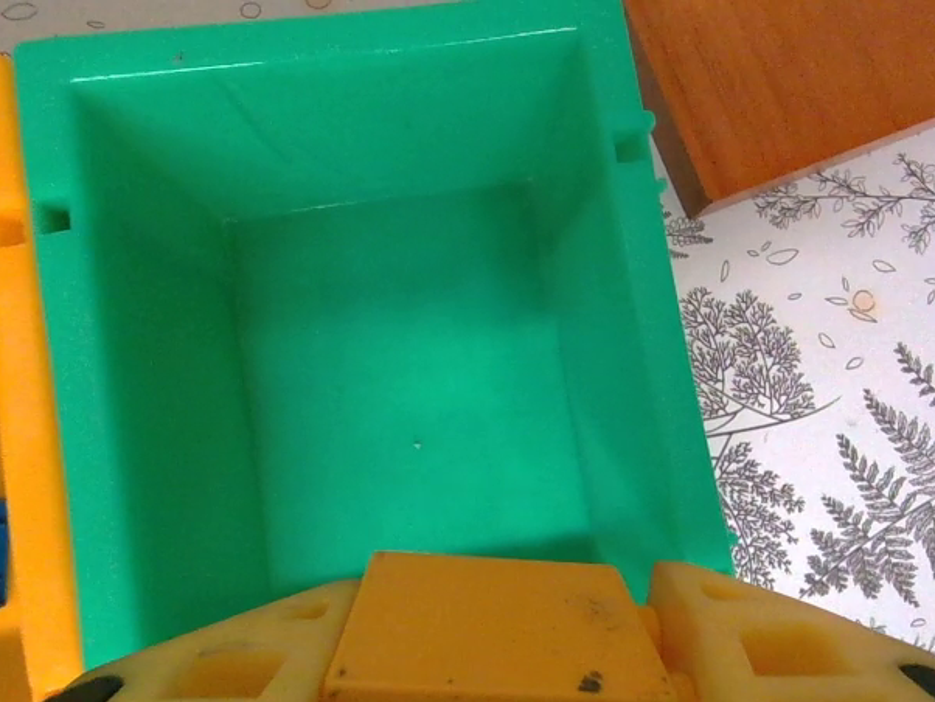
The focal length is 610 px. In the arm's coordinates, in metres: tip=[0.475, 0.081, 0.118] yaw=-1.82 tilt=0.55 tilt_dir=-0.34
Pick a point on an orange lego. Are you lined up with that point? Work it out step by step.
Orange lego: at (493, 645)
Going straight down, the gripper lands at: (504, 603)
Error right in the picture ≈ -0.004 m
Error up in the picture ≈ 0.002 m
Picture right, in the arm's axes = (cos(yaw), sin(yaw)) = (cos(-1.82), sin(-1.82)) = (-0.247, -0.969)
Picture up, in the arm's axes = (-sin(yaw), cos(yaw)) = (0.969, -0.247)
Move = error right × picture right + error up × picture up = -0.004 × (-0.247, -0.969) + 0.002 × (0.969, -0.247) = (0.003, 0.003) m
Goal = tip + move = (0.475, 0.081) + (0.003, 0.003) = (0.478, 0.084) m
Distance to move = √(0.003² + 0.003²) = 0.004 m
Lined up (within 0.02 m)? 0.004 < 0.02, so yes
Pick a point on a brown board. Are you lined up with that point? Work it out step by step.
Brown board: at (803, 78)
Going straight down, the gripper lands at: (504, 603)
Error right in the picture ≈ 0.103 m
Error up in the picture ≈ 0.136 m
Picture right, in the arm's axes = (cos(yaw), sin(yaw)) = (cos(-1.82), sin(-1.82)) = (-0.247, -0.969)
Picture up, in the arm's axes = (-sin(yaw), cos(yaw)) = (0.969, -0.247)
Move = error right × picture right + error up × picture up = 0.103 × (-0.247, -0.969) + 0.136 × (0.969, -0.247) = (0.106, -0.133) m
Goal = tip + move = (0.475, 0.081) + (0.106, -0.133) = (0.581, -0.052) m
Distance to move = √(0.106² + (-0.133)²) = 0.170 m
Lined up (within 0.02 m)? 0.170 ≥ 0.02, so no
